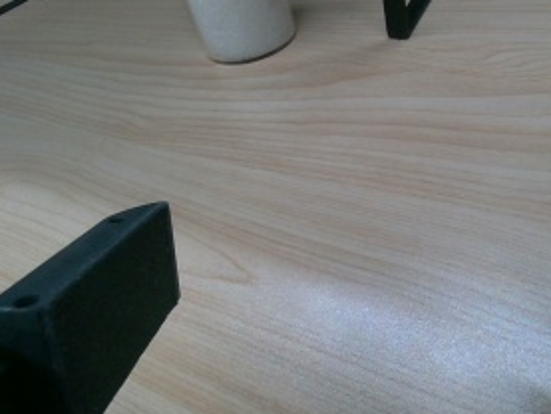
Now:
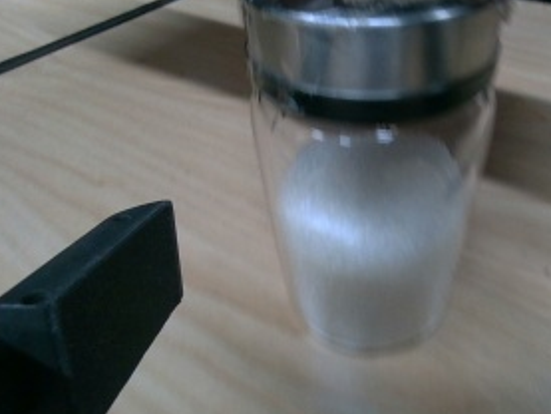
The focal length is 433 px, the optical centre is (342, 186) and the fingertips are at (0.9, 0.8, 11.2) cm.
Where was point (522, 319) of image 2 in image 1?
[333, 35]
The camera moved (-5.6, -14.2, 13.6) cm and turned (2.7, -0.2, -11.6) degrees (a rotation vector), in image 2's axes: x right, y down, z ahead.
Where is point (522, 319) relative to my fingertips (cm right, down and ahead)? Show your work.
Match in image 1: (333, 35)
Lens distortion: small
Without the rotation = (333, 35) rotated by (-2.7, 0.2, 11.6) degrees = (363, 59)
Disparity in y = 59 - 319 = -260 px
Pixels from centre = 59 - 186 = -127 px
Depth = (focal length * move down - pixels from centre * move ahead) / disparity = (433 * (-14.2) - (-127) * 13.6) / (-260) = (-6148.6 - (-1727.2)) / (-260) = -4421.4 / (-260) = 17.0 cm
Right of the camera = (x - centre x) * depth / focal length = (522 - 342) * 17.0 / 433 = 7.1 cm
Down from the camera = (y - centre y) * depth / focal length = (319 - 186) * 17.0 / 433 = 5.2 cm
From the fingertips = (right, down, depth) - fingertips = (7.1, 5.2, 17.0) - (0.9, 0.8, 11.2) = (6.2, 4.4, 5.8) cm
Between the fingers? no
